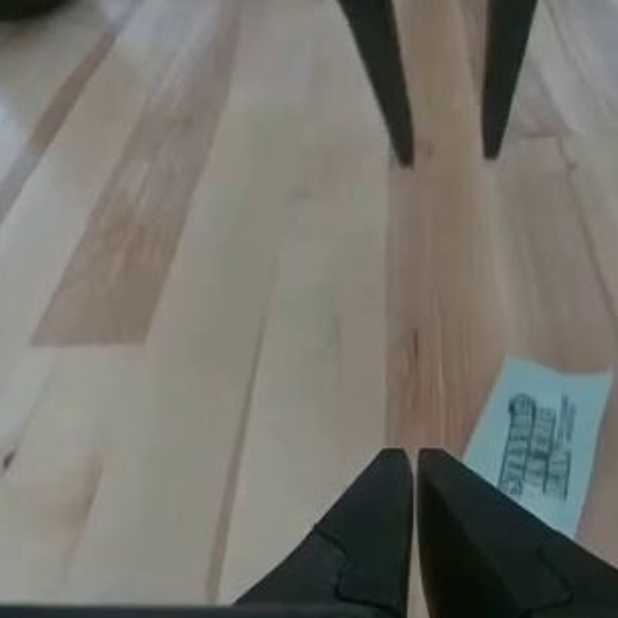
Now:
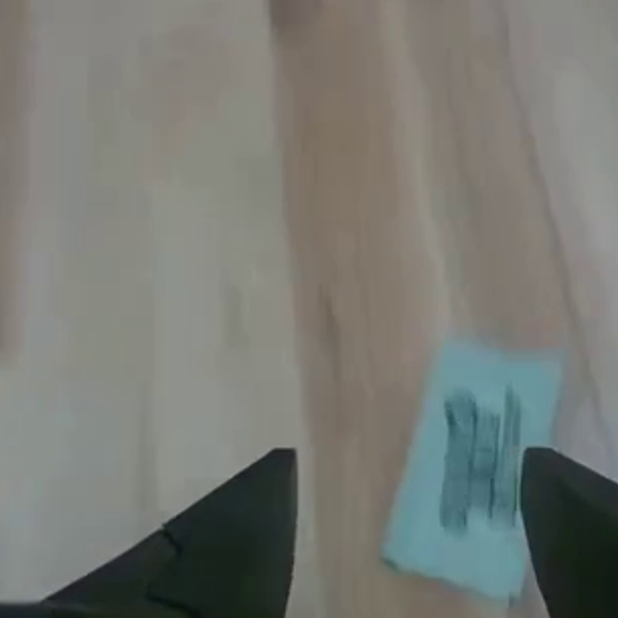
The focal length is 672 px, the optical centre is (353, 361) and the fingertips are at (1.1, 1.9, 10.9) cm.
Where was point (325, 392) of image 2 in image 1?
[402, 388]
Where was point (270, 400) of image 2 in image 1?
[354, 391]
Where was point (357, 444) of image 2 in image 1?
[426, 426]
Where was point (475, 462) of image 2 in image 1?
[532, 445]
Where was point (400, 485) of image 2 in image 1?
[462, 457]
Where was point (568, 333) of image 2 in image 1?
out of view
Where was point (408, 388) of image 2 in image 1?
[476, 391]
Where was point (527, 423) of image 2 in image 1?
[579, 420]
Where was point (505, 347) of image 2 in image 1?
[563, 369]
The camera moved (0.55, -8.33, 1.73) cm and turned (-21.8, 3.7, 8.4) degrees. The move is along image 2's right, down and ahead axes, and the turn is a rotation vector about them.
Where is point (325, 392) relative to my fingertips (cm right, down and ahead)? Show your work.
Same point in image 1: (402, 388)
Lens distortion: small
Corrected for the turn = (402, 388) rotated by (21.8, -3.7, -8.4) degrees = (344, 119)
Parallax in y = 119 - 392 = -273 px
Pixels from centre = 119 - 361 = -242 px
Depth = (focal length * move down - pixels from centre * move ahead) / parallax = (672 * (-8.33) - (-242) * 1.73) / (-273) = (-5597.76 - (-418.66)) / (-273) = -5179.1 / (-273) = 19.0 cm
Right of the camera = (x - centre x) * depth / focal length = (325 - 353) * 19.0 / 672 = -0.8 cm
Down from the camera = (y - centre y) * depth / focal length = (392 - 361) * 19.0 / 672 = 0.9 cm
From the fingertips = (right, down, depth) - fingertips = (-0.8, 0.9, 19.0) - (1.1, 1.9, 10.9) = (-1.9, -1.0, 8.1) cm
Between the fingers? no
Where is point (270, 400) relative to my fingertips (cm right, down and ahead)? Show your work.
Same point in image 1: (354, 391)
Lens distortion: small
Corrected for the turn = (354, 391) rotated by (21.8, -3.7, -8.4) degrees = (294, 130)
Parallax in y = 130 - 400 = -270 px
Pixels from centre = 130 - 361 = -231 px
Depth = (focal length * move down - pixels from centre * move ahead) / parallax = (672 * (-8.33) - (-231) * 1.73) / (-270) = (-5597.76 - (-399.63)) / (-270) = -5198.13 / (-270) = 19.3 cm
Right of the camera = (x - centre x) * depth / focal length = (270 - 353) * 19.3 / 672 = -2.4 cm
Down from the camera = (y - centre y) * depth / focal length = (400 - 361) * 19.3 / 672 = 1.1 cm
From the fingertips = (right, down, depth) - fingertips = (-2.4, 1.1, 19.3) - (1.1, 1.9, 10.9) = (-3.5, -0.8, 8.4) cm
Between the fingers? no
